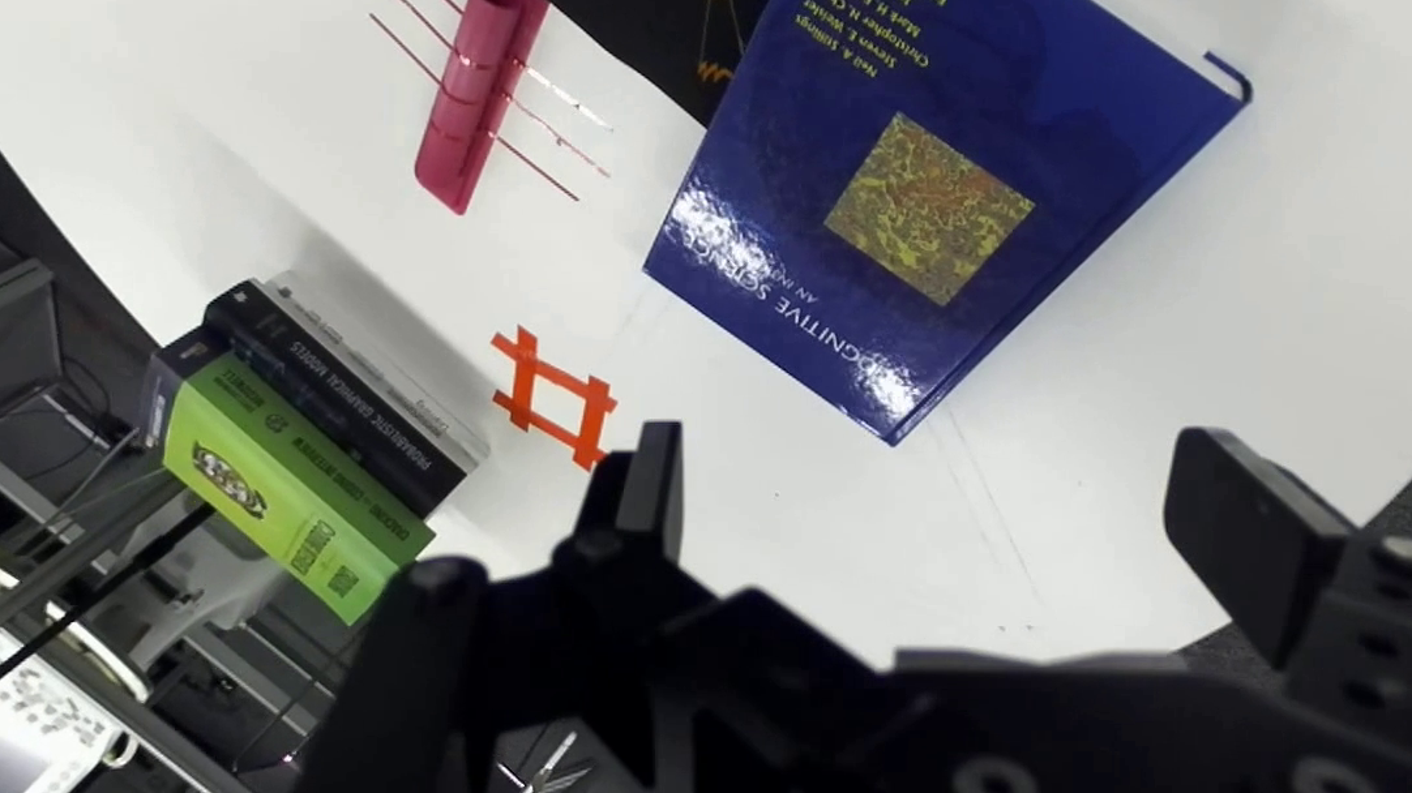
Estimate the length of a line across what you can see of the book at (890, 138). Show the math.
Real span: about 18.1 cm
Edge pixels: (752, 42), (1075, 267)
Span in pixels = sqrt((1075 - 752)^2 + (267 - 42)^2) = 394 px
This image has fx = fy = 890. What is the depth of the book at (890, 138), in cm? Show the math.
Distance = focal length * real span / span in pixels = 890 * 18.1 / 394 = 40.9 cm
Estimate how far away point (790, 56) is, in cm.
40.7
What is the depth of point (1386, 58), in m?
0.341
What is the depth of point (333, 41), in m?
0.586
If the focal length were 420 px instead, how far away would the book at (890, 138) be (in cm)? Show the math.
Distance = focal length * real span / span in pixels = 420 * 18.1 / 394 = 19.3 cm
